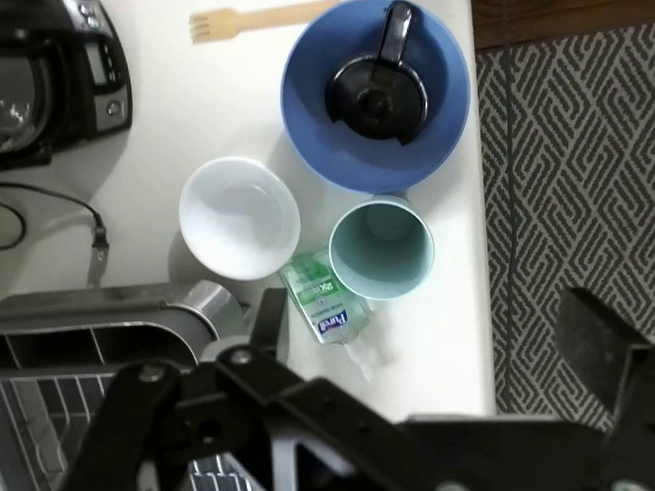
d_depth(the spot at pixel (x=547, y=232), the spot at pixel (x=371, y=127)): 0.928 m
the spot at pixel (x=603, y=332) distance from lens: 0.132 m
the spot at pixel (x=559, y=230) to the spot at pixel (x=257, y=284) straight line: 1.124 m
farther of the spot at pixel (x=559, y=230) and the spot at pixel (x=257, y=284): the spot at pixel (x=559, y=230)
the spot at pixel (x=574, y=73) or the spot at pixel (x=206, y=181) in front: the spot at pixel (x=206, y=181)
